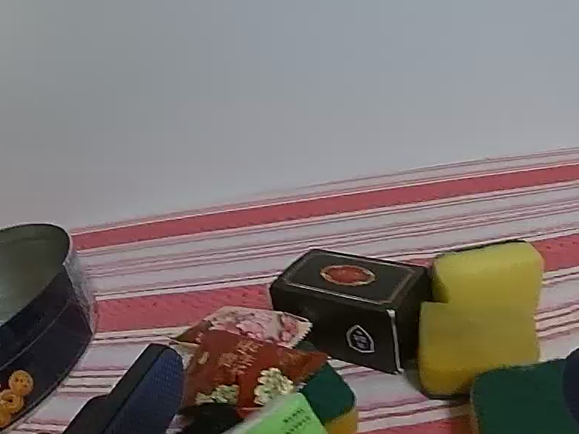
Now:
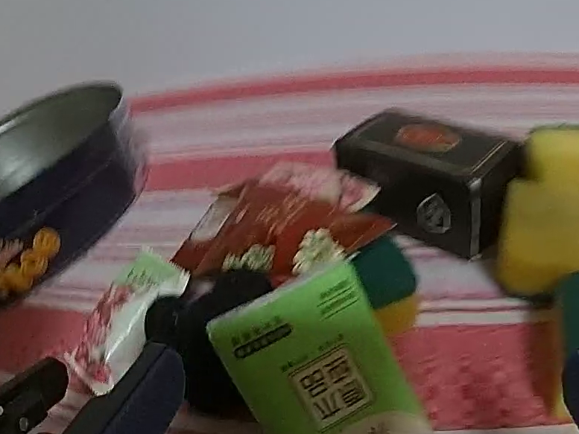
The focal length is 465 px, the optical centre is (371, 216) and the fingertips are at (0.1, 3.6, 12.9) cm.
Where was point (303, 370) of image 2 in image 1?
out of view
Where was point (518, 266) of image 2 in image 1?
[436, 374]
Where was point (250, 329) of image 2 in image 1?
out of view
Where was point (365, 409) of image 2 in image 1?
out of view
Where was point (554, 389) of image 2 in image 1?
out of view
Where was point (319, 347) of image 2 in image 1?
out of view
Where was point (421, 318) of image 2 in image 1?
[362, 426]
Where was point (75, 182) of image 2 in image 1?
[42, 325]
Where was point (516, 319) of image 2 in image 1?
[439, 416]
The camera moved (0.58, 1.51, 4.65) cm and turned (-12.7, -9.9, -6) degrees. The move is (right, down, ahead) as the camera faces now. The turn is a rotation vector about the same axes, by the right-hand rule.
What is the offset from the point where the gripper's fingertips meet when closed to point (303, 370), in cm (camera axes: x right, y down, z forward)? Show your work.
Same point in image 1: out of view, so can't triangulate
Depth: about 13.1 cm
Right of the camera: about -2.0 cm
Down from the camera: about 4.5 cm
Offset = (right, down, depth) - fingertips = (-2.0, 4.5, 13.1) - (0.1, 3.6, 12.9) = (-2.1, 0.9, 0.2) cm
If I closed now, would that point be between the fingertips? maybe
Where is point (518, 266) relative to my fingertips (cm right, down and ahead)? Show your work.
Same point in image 1: (436, 374)
Lens distortion: too large to triangulate
Depth: about 19.4 cm
Right of the camera: about 6.4 cm
Down from the camera: about 2.1 cm
Offset = (right, down, depth) - fingertips = (6.4, 2.1, 19.4) - (0.1, 3.6, 12.9) = (6.3, -1.5, 6.5) cm
If I closed now, would that point be between the fingertips? no
